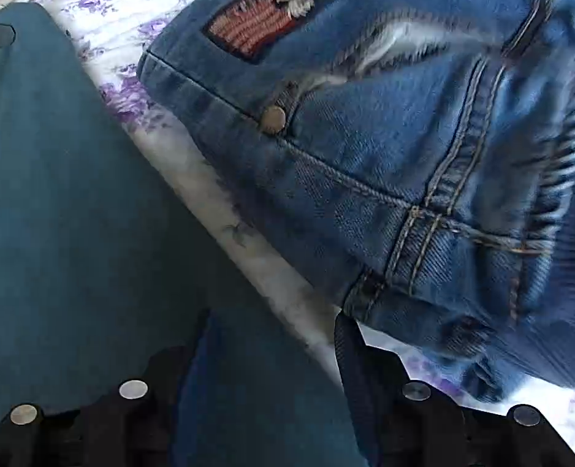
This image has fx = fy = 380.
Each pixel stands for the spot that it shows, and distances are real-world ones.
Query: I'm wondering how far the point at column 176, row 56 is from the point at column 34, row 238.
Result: Close to 10.4 cm.
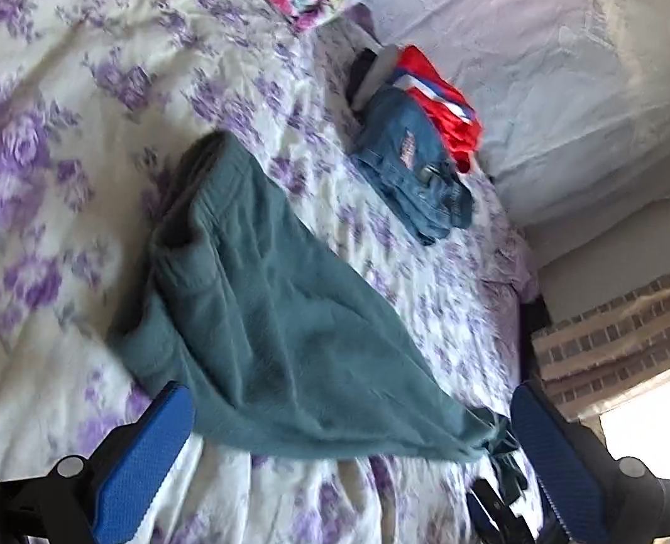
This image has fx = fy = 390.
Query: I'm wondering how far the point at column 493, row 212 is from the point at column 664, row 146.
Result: Close to 68.5 cm.
